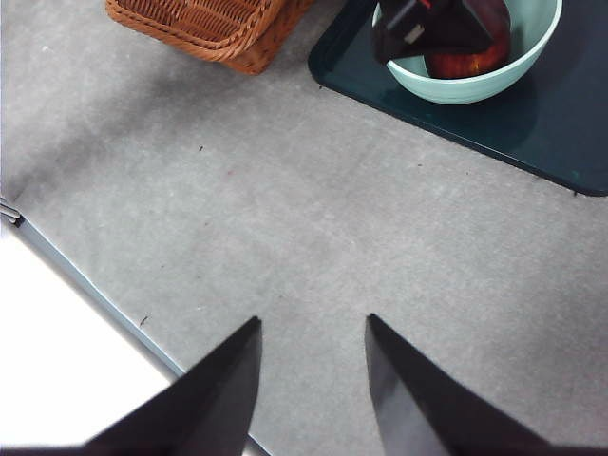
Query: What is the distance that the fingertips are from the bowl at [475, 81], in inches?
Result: 8.4 inches
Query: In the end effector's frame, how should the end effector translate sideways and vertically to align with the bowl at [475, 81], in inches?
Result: 4.0 inches to the right; 2.4 inches up
